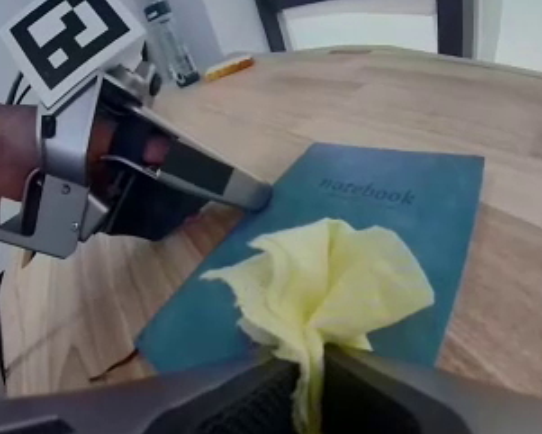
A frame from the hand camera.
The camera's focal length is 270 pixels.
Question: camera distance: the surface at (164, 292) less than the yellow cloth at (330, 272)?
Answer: No.

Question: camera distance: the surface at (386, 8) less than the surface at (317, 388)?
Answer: No.

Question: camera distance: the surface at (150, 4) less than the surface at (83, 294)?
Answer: No.

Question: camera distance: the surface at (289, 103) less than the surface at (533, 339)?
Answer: No.

